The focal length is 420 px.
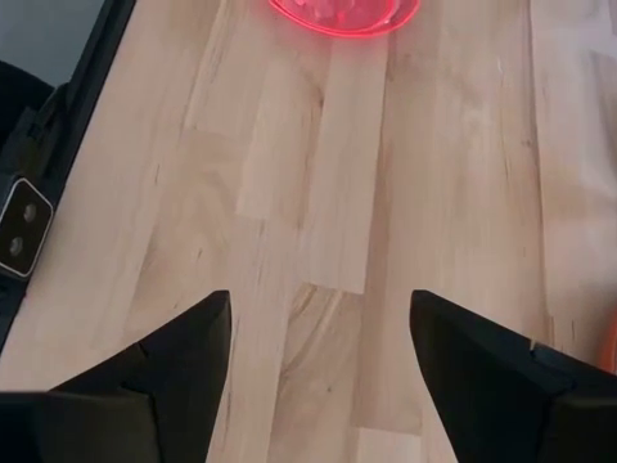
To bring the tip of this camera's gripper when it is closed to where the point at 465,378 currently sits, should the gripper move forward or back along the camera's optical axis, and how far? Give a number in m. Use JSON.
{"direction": "back", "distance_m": 0.028}

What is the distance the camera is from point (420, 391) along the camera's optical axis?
263 millimetres

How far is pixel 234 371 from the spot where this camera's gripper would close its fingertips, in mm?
149

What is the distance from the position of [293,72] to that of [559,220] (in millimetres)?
238

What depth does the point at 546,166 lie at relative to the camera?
1.144ft

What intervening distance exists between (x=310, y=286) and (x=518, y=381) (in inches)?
7.91

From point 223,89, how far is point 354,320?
0.184m

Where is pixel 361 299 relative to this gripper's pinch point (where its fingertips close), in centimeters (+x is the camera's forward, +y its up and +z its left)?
(16.2, -2.5, -2.9)

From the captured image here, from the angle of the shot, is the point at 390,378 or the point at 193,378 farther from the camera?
the point at 390,378

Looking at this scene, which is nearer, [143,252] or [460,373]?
[460,373]

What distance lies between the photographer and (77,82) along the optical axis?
0.877 feet

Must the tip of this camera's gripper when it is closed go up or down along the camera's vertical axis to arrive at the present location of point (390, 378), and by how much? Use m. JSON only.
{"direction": "down", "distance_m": 0.073}

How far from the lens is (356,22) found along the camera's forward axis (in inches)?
13.59

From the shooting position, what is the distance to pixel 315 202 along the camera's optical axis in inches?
11.19

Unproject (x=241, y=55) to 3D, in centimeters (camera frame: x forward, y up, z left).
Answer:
(30.8, 13.1, 5.1)

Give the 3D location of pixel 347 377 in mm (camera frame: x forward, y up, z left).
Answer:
(253, -89, -24)

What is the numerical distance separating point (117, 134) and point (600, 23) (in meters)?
0.471

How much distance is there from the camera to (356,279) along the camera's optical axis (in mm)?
274

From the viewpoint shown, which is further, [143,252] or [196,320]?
[143,252]

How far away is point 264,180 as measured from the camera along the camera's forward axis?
280mm

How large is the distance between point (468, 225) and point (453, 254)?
2.7cm

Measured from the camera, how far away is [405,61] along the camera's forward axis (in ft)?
1.138

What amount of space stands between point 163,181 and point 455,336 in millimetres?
221

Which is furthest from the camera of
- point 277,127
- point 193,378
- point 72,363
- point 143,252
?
point 277,127

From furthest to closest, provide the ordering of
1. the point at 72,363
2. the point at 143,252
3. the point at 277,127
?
the point at 277,127 > the point at 143,252 > the point at 72,363

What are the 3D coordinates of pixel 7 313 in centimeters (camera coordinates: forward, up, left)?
(21.4, -4.4, 16.2)

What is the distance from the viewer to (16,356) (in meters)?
0.210
